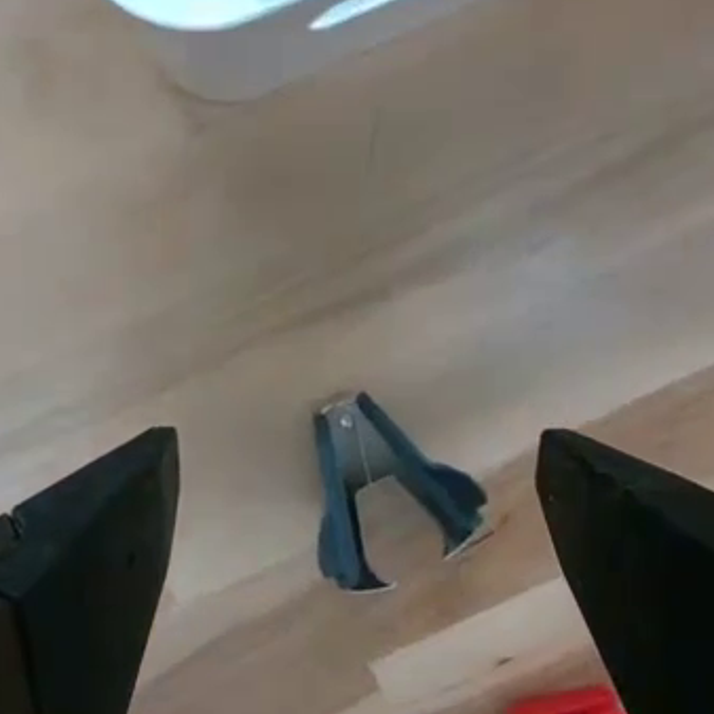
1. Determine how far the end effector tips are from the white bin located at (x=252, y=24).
The separation between the fingertips and the white bin measures 86 millimetres.
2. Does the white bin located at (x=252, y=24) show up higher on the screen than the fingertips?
Yes.
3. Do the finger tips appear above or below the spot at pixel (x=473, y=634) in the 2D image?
In the 2D image, the finger tips are above the spot at pixel (x=473, y=634).
